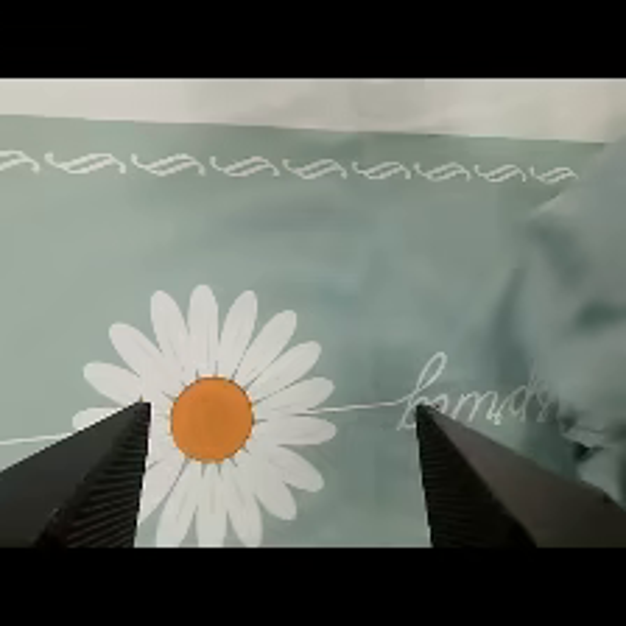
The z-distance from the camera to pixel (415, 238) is 337 mm.
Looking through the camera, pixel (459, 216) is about 346 mm away.
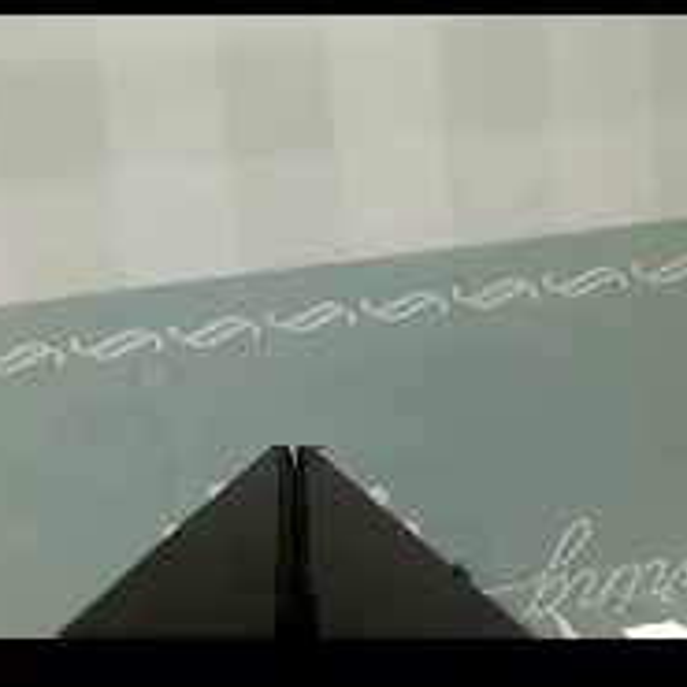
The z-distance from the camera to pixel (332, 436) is 332 mm.
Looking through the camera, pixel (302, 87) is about 310 mm away.
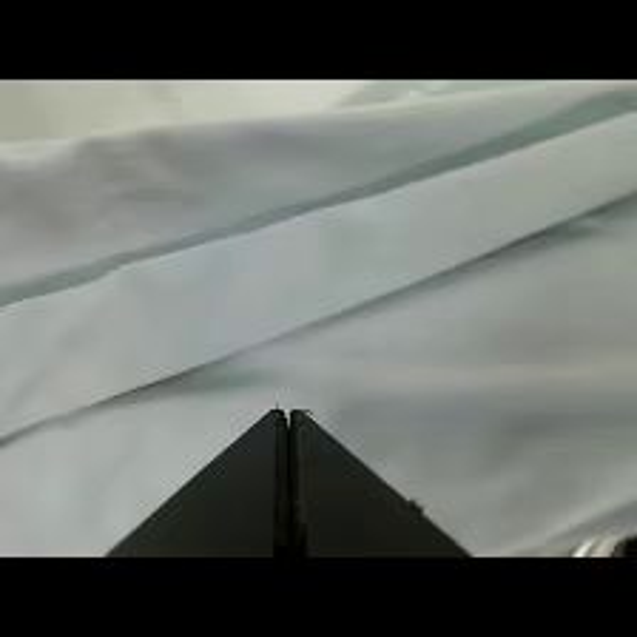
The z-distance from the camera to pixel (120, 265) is 255 mm.
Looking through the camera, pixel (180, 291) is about 263 mm away.
